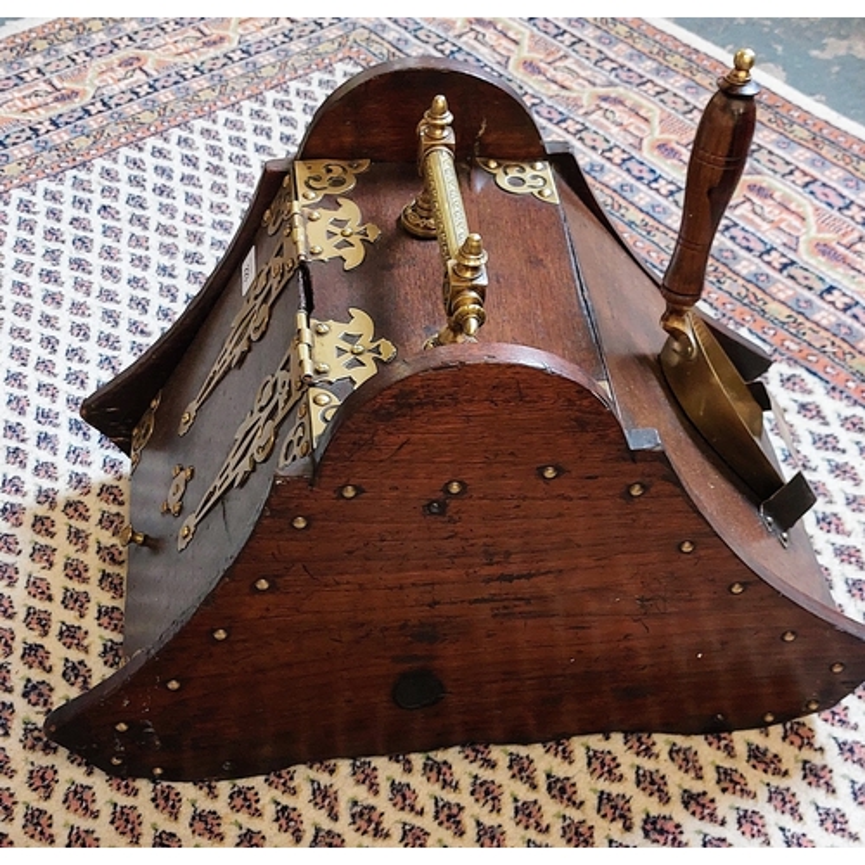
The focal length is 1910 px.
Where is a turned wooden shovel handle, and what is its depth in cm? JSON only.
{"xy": [710, 182], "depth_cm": 90.9}
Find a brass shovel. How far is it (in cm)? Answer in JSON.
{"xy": [692, 334], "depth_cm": 97.9}
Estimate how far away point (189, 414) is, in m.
1.038
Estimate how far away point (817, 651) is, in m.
0.963
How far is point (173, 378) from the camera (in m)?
1.092
